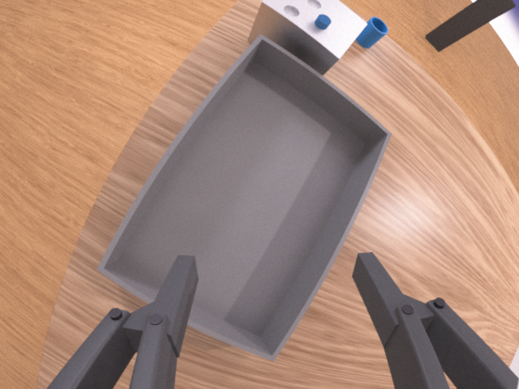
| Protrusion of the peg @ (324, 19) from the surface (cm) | 1.0 |
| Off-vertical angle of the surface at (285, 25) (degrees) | 0 |
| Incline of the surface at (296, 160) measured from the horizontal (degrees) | 0 |
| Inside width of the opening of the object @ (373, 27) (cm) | 3.0 |
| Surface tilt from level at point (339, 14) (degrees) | 0 |
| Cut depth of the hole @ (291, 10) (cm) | 0.4 |
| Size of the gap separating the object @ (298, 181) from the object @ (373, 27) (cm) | 15.4 |
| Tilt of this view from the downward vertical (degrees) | 15 |
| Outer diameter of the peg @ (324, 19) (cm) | 1.6 |
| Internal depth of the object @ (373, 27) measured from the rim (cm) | 4.4 |
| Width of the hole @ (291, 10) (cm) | 1.9 |
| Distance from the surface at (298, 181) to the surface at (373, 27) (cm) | 26.9 |
